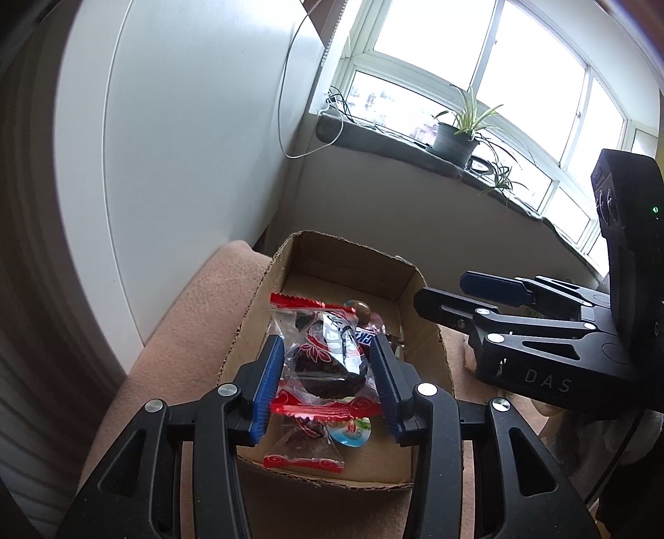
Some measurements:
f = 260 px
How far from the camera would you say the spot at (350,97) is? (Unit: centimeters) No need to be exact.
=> roughly 118 cm
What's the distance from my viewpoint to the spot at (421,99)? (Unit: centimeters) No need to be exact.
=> roughly 113 cm
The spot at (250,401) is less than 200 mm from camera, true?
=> yes
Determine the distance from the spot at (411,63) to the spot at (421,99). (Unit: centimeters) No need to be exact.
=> roughly 23 cm
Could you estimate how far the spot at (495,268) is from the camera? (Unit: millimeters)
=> roughly 799 mm
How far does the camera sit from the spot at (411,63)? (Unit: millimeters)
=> roughly 987 mm
